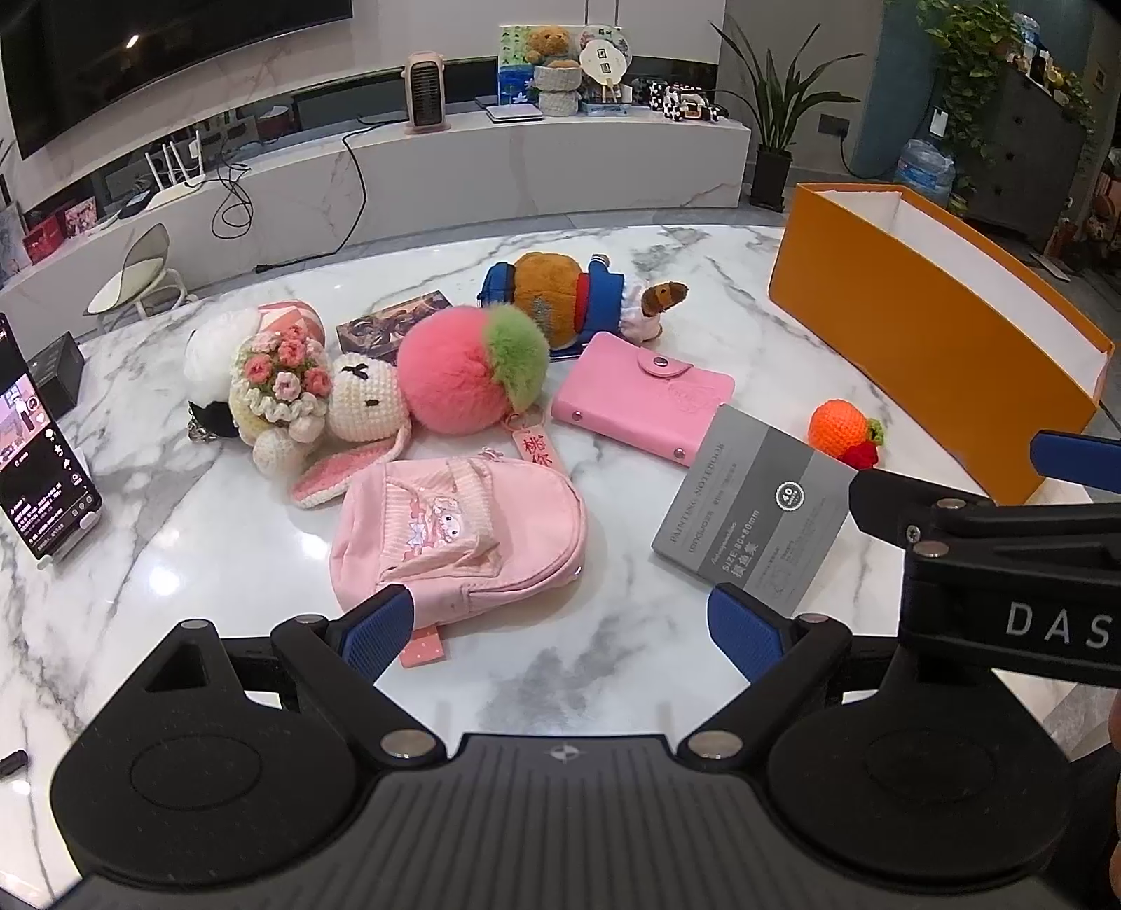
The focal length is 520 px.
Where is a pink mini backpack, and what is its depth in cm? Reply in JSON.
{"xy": [456, 540], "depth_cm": 23.2}
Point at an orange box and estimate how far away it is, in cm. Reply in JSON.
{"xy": [932, 337], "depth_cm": 30.4}
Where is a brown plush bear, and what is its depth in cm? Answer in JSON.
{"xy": [568, 295], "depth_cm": 34.4}
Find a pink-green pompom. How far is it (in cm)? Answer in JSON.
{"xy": [470, 365], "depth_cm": 28.2}
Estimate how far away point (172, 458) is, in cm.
30.7
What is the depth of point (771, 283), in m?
0.433
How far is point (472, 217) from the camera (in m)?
1.398
